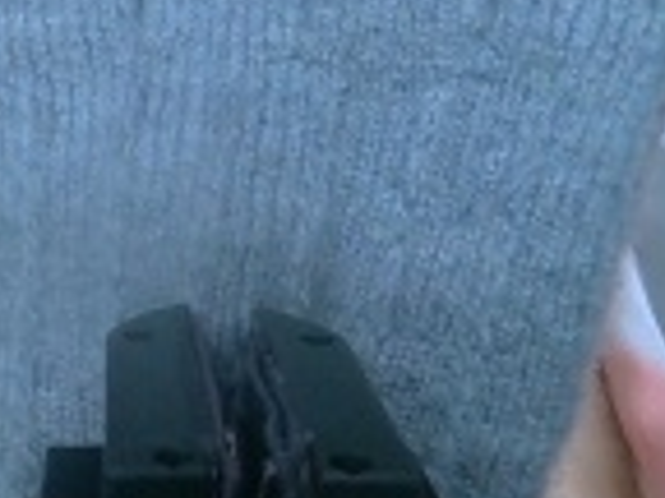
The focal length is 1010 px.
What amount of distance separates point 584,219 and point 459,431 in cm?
2.7

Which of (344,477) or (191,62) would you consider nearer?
(344,477)

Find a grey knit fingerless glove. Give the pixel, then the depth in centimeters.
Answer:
[297,145], 12.2 centimeters

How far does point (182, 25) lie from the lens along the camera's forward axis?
124mm

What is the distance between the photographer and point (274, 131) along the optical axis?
4.81 inches

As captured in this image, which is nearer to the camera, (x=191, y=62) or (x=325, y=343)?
(x=325, y=343)

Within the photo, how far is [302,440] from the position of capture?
84 millimetres

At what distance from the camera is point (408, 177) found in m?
0.121

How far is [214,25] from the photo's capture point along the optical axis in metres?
0.124

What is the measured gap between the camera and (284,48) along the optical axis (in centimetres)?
12.4

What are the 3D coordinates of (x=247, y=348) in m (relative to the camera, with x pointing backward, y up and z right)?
(-0.110, -0.011, -0.009)

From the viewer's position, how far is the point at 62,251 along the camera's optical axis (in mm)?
120

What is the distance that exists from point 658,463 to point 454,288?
119mm

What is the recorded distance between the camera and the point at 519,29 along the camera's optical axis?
125mm

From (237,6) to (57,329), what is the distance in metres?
0.045

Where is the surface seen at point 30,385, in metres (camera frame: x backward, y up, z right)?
(-0.114, -0.016, -0.036)

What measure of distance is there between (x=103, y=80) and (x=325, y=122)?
2.7 cm

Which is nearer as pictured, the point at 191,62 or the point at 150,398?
the point at 150,398
